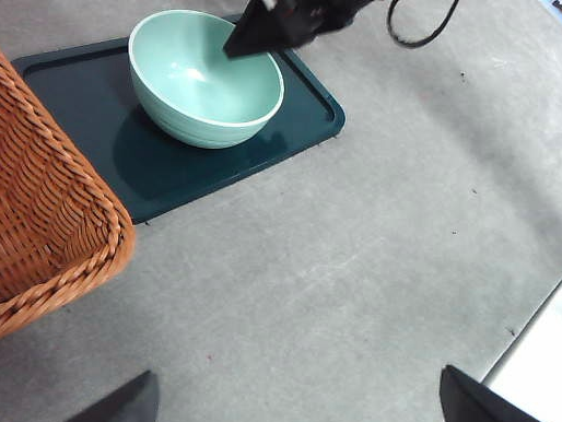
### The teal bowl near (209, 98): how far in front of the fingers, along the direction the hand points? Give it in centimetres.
~36.0 cm

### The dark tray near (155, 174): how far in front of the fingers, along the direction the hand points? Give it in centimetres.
~27.8 cm

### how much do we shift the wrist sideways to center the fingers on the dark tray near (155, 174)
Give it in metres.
left: 0.113 m

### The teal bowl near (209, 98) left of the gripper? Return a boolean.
true

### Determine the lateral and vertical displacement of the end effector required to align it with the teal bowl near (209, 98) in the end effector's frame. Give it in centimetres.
left: 8.3 cm, up: 5.3 cm

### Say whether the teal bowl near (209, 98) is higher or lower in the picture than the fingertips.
higher

